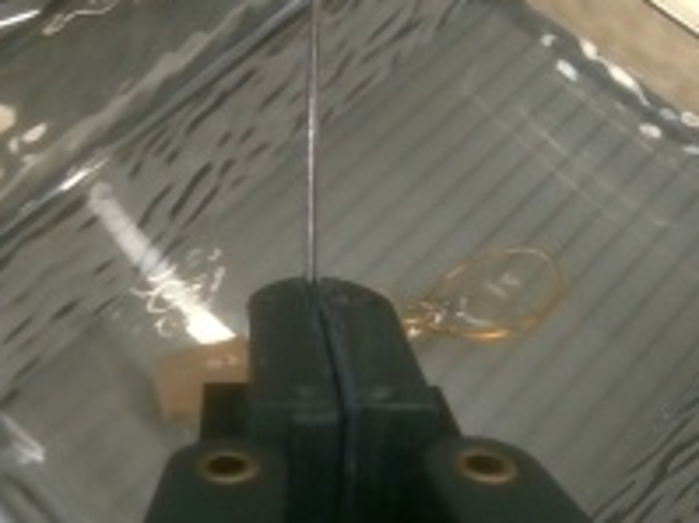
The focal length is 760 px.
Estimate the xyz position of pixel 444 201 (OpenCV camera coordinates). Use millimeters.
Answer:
(31, -20, 271)

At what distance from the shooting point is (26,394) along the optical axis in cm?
22.2

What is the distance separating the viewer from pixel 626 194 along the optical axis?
0.283m

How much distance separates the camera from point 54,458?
8.50 inches

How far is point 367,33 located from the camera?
9.82 inches

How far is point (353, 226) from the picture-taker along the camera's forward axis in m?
0.261

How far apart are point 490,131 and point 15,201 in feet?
0.546

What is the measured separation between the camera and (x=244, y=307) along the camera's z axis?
245mm

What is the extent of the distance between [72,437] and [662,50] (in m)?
0.244

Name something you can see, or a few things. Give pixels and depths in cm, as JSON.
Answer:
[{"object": "knife", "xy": [314, 78], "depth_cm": 22.3}]

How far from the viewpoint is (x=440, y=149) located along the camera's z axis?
27.9 cm

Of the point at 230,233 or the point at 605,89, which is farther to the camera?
the point at 605,89

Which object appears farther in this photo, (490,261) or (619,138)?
(619,138)

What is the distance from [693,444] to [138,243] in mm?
163

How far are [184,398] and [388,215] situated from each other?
0.095 metres

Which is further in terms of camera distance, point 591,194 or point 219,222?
point 591,194

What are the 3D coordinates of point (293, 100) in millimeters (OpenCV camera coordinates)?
(-18, -50, 240)

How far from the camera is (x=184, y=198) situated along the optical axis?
226 millimetres
